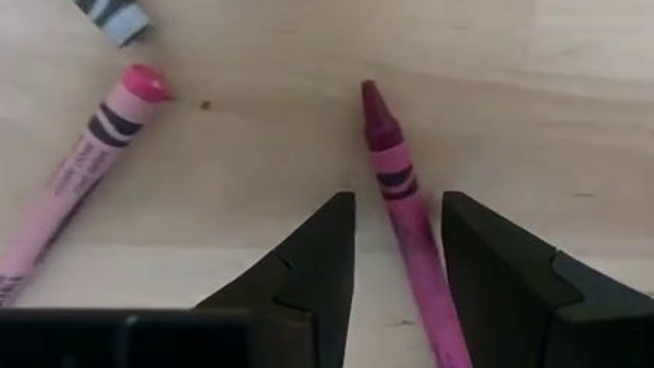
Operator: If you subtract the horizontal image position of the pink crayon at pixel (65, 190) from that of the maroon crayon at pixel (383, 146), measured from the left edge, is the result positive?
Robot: yes
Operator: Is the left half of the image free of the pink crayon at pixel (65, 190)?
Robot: no
